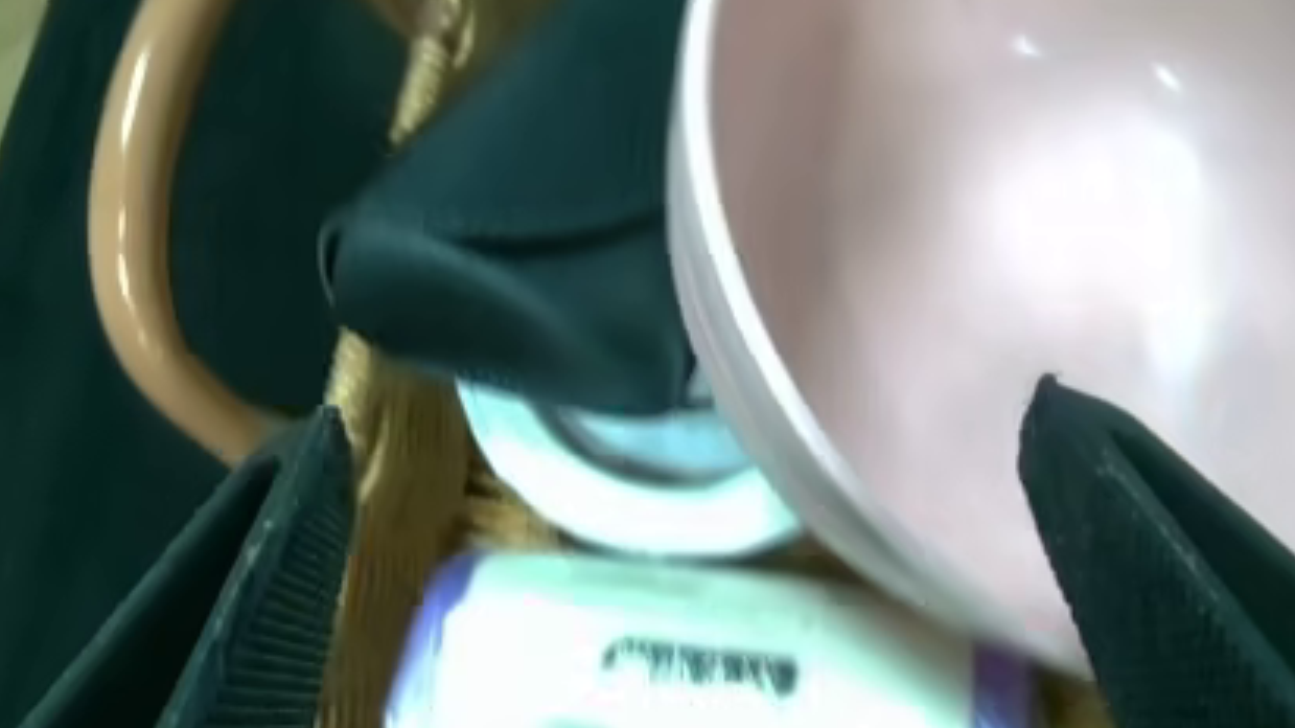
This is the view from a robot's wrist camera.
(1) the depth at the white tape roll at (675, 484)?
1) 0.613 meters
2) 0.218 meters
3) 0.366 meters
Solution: 2
